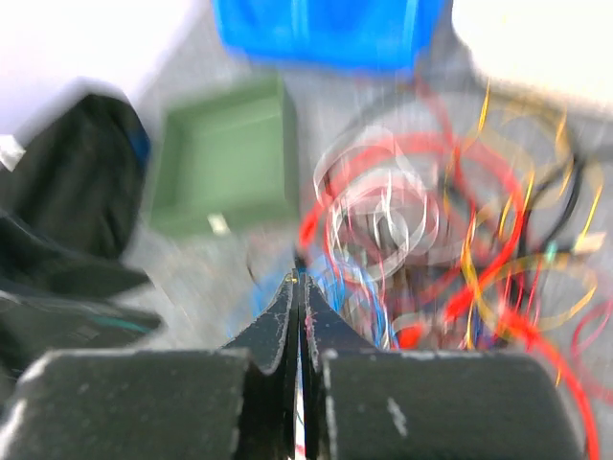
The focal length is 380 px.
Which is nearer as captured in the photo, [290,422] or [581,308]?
[290,422]

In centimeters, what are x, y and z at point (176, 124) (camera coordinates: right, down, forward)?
(-19.1, -15.9, 55.5)

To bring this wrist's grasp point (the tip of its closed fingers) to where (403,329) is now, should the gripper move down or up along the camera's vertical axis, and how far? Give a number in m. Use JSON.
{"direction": "down", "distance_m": 0.073}

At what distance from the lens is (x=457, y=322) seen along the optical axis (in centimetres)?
33.9

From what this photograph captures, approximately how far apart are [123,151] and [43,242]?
0.925 ft

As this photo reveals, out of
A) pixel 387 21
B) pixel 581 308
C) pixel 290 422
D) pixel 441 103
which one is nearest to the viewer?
pixel 290 422

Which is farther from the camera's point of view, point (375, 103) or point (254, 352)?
point (375, 103)

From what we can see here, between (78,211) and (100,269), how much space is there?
9.12 inches

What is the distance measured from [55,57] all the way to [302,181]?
481 millimetres

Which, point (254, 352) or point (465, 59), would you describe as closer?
point (254, 352)

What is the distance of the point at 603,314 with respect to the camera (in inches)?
12.75

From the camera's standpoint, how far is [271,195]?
406 mm

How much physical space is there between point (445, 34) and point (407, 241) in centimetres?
31.3

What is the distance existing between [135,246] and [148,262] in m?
0.04

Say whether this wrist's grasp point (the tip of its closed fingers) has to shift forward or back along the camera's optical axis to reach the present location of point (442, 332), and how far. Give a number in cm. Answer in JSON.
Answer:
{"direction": "forward", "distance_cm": 19.6}

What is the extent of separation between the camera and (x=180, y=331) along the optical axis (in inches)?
17.82

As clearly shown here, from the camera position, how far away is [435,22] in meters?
0.49

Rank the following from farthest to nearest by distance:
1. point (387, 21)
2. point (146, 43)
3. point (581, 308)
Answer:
1. point (146, 43)
2. point (387, 21)
3. point (581, 308)

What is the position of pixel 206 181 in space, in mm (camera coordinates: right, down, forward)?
(-140, -70, 533)

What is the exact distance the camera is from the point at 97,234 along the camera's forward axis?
0.49 m

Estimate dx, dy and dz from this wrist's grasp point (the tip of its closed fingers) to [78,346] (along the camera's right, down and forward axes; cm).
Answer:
(-13.2, 4.7, 6.9)

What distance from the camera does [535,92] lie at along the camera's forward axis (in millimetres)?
410

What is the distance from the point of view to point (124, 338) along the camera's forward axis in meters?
0.23

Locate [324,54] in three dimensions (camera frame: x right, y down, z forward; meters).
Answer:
(0.026, -0.236, 0.498)

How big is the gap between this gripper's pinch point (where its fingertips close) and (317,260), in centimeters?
27.4

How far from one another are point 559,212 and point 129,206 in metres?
0.53

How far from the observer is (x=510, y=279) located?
0.35 m
